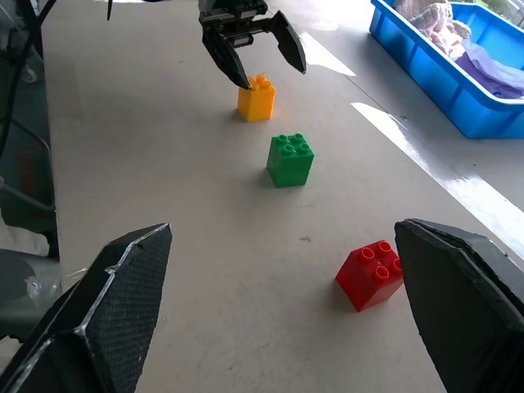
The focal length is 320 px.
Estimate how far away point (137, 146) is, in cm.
31.5
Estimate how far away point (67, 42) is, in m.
0.434
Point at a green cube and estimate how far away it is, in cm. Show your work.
Position in the image: (290, 160)
Endpoints: (287, 135), (292, 186)
Size in the image = sqrt((292 - 287)**2 + (186 - 135)**2) = 51 px
Real size ~ 4.7 cm
Depth = focal length * real size / size in the image = 320 * 4.7 / 51 = 29.5 cm
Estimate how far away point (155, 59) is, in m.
0.431
